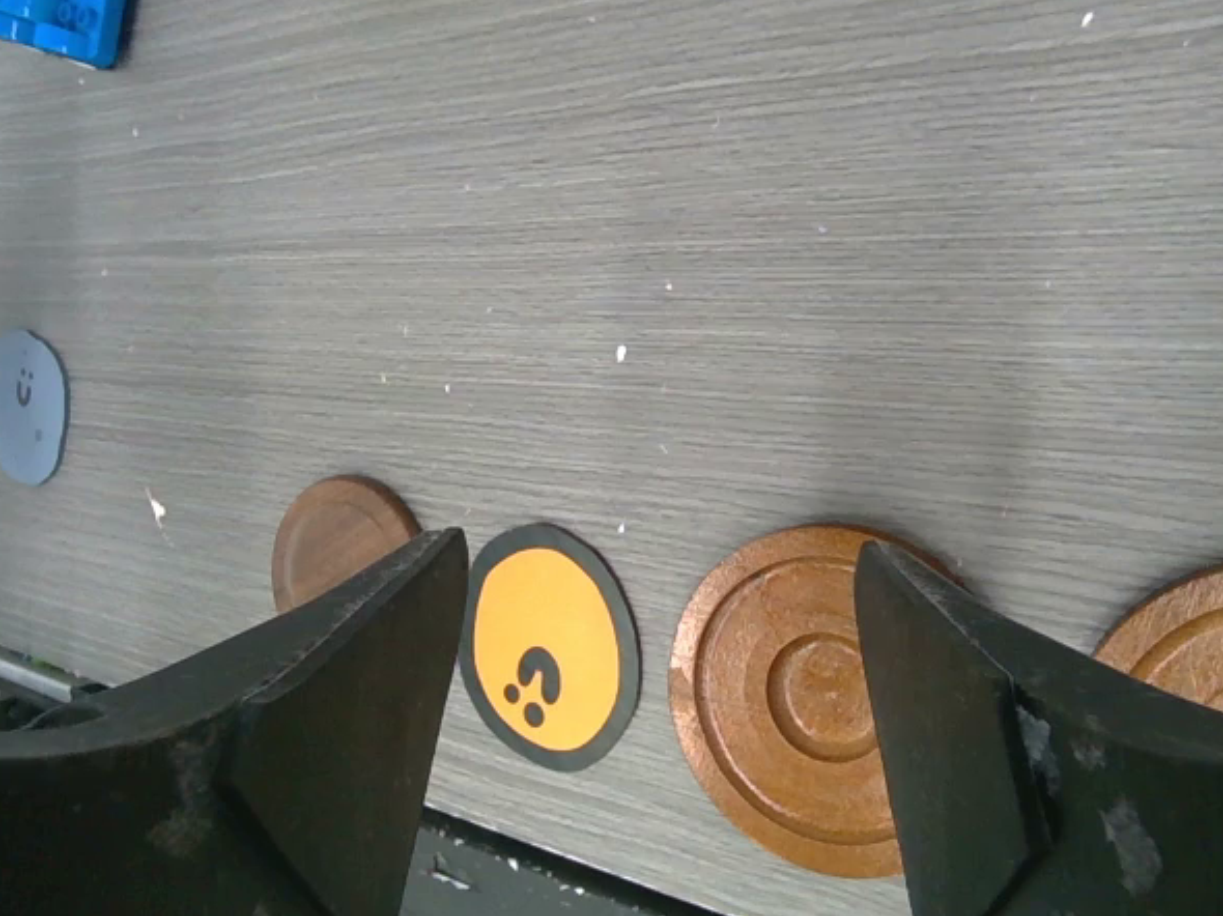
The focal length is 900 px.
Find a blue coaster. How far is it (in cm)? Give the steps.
Location: (27, 382)
Edges: (26, 332), (26, 483)
Apparent size = 483 - 332 = 151 px
True size ≈ 8.5 cm
Distance = focal length × true size / apparent size = 900 × 8.5 / 151 = 50.7 cm
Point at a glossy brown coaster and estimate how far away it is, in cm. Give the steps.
Location: (772, 711)
Edges: (773, 534), (789, 861)
Apparent size = √((789 - 773)² + (861 - 534)²) = 327 px
True size ≈ 10.5 cm
Distance = focal length × true size / apparent size = 900 × 10.5 / 327 = 28.9 cm
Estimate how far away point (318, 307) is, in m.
0.39
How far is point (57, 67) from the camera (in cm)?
47.3
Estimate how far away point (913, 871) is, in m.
0.11
